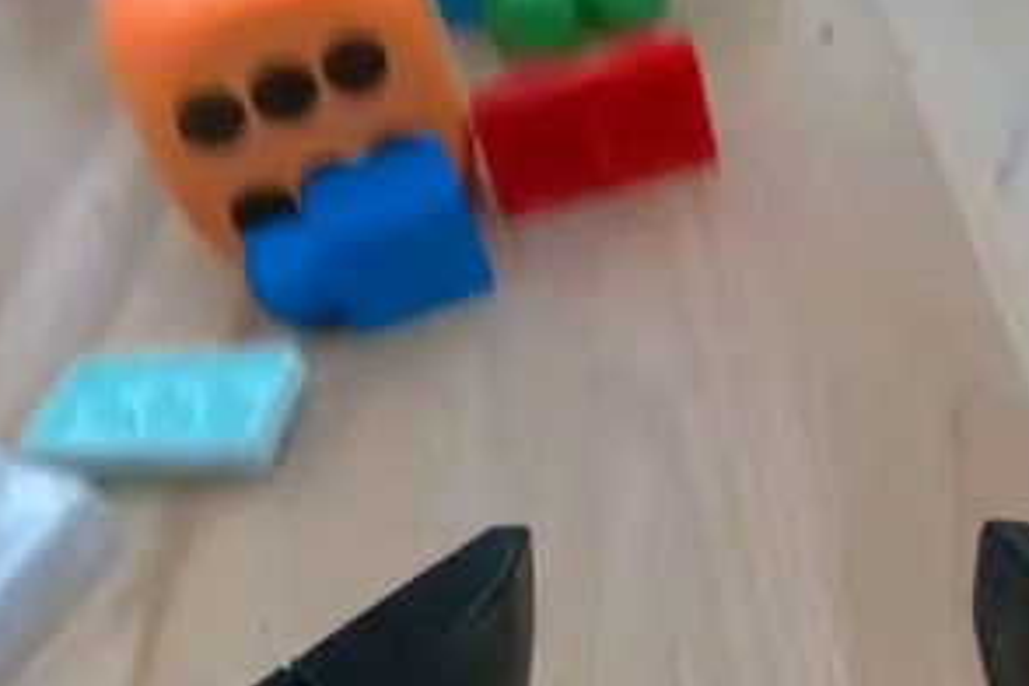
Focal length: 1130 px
Can you tell whether the blue block at (x=362, y=264) is broader than 40 millimetres? (Y/N) Y
Can you tell whether the red block at (x=593, y=124) is broader than 81 millimetres? (Y/N) N
The red block at (x=593, y=124): how long? In millimeters, please. Roughly is fine. Around 62 millimetres
